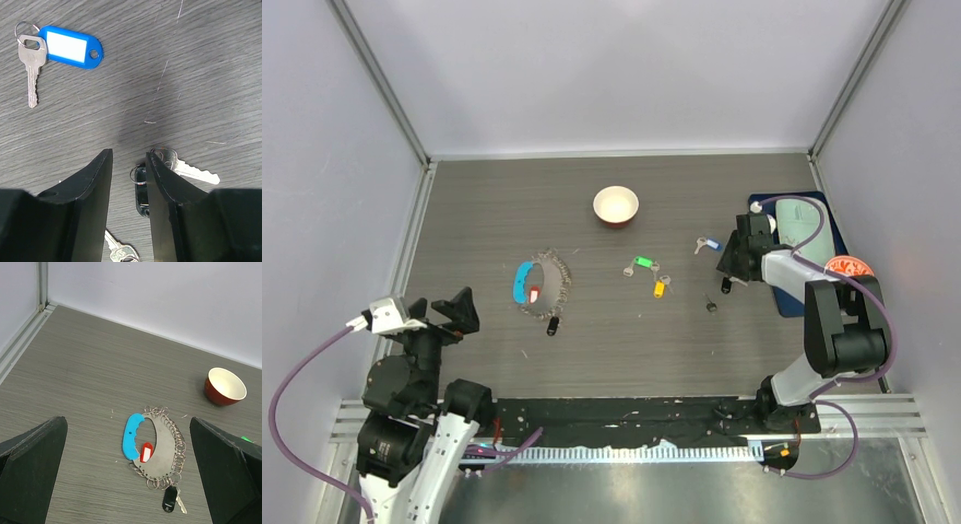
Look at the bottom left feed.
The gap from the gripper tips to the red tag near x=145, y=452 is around 12.1in.
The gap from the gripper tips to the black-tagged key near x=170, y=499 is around 12.1in.
